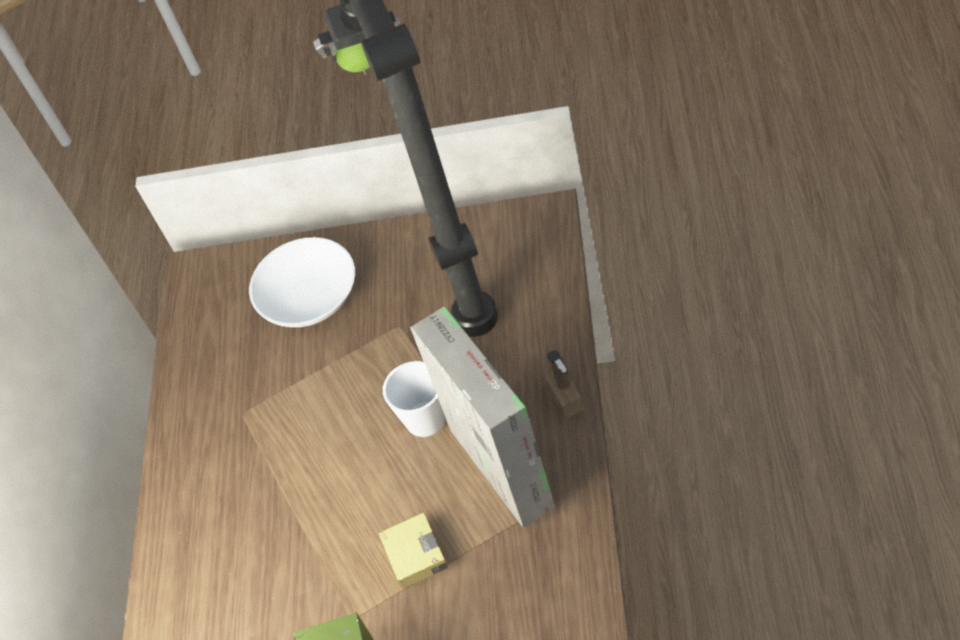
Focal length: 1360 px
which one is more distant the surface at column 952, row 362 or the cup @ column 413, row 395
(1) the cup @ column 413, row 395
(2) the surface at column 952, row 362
2

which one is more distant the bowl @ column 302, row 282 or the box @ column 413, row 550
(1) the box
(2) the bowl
2

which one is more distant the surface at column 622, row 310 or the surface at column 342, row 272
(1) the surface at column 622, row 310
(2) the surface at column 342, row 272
1

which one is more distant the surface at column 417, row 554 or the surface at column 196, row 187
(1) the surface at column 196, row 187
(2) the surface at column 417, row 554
1

